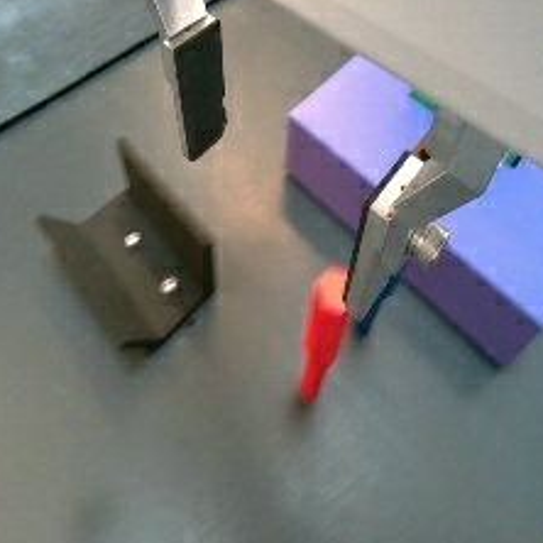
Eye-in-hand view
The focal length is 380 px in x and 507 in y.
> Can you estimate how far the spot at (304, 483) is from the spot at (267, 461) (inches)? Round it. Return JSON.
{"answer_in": 1}
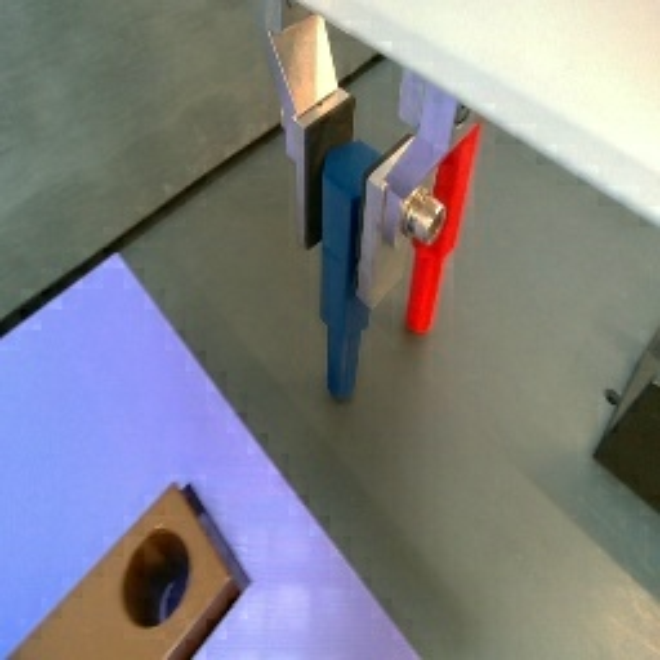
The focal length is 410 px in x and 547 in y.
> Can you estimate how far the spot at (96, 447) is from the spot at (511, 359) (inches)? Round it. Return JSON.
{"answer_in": 8}
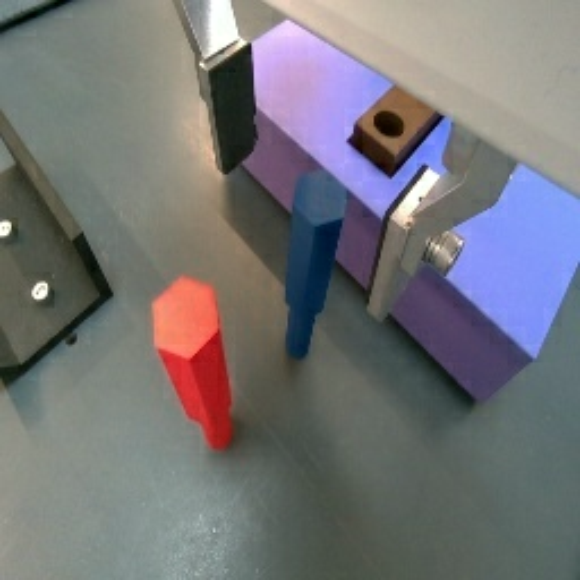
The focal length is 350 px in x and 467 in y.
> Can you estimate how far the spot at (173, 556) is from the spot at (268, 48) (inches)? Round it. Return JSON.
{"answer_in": 10}
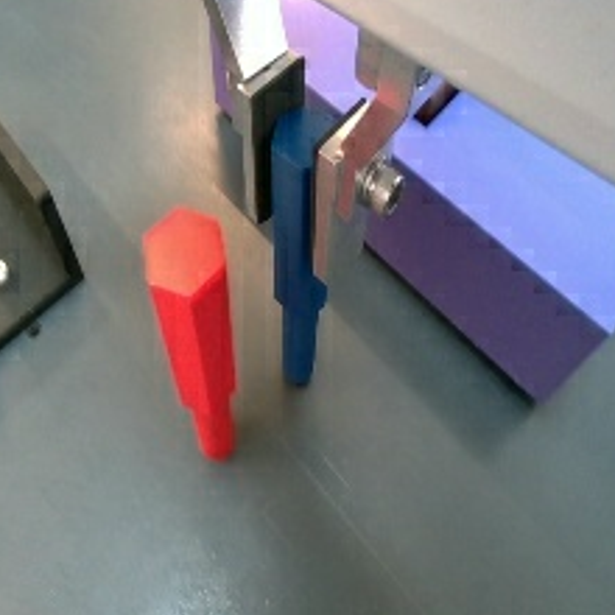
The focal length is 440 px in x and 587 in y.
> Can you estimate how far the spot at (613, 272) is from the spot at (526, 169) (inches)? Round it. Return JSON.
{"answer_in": 2}
